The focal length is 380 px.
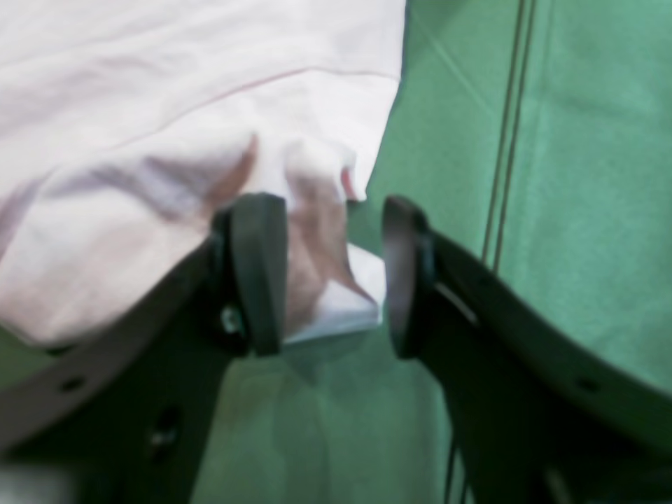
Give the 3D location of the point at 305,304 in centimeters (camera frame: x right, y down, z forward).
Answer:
(-1.1, 1.9, 14.0)

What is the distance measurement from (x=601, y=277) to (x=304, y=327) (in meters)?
0.145

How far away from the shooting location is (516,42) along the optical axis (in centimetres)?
20.4

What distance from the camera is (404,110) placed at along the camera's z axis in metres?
0.199

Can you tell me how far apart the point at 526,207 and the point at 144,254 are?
183 millimetres

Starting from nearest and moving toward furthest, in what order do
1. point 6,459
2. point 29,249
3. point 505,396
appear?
point 6,459
point 505,396
point 29,249

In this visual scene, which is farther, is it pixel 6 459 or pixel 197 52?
pixel 197 52

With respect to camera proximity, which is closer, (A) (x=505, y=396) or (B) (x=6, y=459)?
(B) (x=6, y=459)

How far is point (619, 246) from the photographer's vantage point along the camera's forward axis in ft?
0.610

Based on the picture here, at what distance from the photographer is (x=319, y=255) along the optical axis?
143mm

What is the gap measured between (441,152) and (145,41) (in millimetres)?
167

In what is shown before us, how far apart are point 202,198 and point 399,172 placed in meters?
0.096

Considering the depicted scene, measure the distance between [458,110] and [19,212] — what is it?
0.730 feet

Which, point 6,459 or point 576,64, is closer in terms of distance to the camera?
point 6,459

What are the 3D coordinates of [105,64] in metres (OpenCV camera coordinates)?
(-0.122, -0.100, 0.201)

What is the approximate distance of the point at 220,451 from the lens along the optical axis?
6.88 inches

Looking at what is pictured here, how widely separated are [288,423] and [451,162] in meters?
0.149

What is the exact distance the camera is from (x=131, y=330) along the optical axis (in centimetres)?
6.9

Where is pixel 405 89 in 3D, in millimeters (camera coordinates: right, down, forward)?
(36, -85, 201)

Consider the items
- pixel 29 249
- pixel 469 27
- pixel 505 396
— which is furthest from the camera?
pixel 469 27

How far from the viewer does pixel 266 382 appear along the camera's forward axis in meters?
0.179

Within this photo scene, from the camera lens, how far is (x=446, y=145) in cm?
19.5

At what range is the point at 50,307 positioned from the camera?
0.560ft
